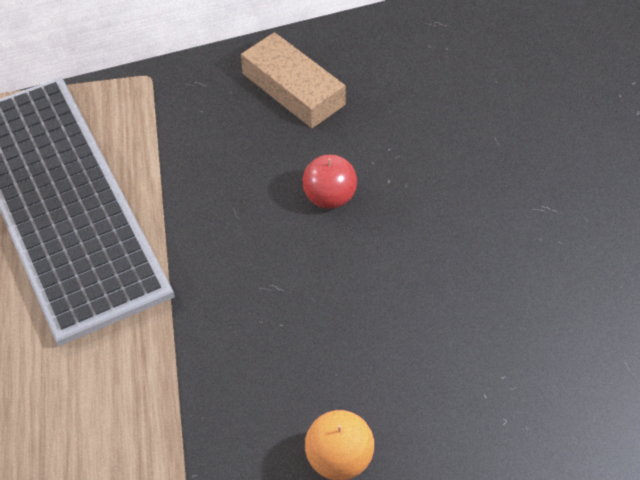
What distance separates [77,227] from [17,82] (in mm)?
494

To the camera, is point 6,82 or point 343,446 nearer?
point 343,446

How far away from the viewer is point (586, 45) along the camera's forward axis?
1340 mm

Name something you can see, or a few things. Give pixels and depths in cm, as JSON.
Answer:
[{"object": "box", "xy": [293, 79], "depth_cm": 126.4}]

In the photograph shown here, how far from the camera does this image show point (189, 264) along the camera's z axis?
3.777 ft

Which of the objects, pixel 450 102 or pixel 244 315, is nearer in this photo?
pixel 244 315

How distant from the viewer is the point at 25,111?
1263 millimetres

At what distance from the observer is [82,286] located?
44.00 inches

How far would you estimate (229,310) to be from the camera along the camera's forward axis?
1116 mm

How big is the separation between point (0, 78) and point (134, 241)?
21.12 inches

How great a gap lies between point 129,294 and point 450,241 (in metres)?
0.352

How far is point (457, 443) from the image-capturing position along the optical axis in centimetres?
102.2

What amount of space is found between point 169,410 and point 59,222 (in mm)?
264

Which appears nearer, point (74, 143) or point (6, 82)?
point (74, 143)

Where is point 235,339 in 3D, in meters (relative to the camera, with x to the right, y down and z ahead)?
(-0.088, 0.103, 1.095)

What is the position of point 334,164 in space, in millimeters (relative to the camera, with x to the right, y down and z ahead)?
(16, -83, 1159)

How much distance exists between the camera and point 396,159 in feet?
4.049

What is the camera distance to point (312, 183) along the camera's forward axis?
45.57 inches
